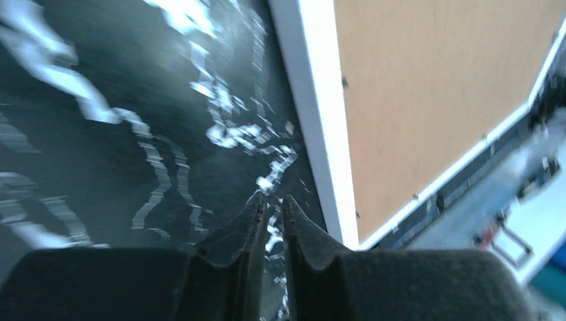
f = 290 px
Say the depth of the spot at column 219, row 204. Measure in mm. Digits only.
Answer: 196
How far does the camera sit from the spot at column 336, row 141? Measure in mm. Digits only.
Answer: 194
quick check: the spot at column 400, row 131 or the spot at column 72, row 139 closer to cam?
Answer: spot at column 72, row 139
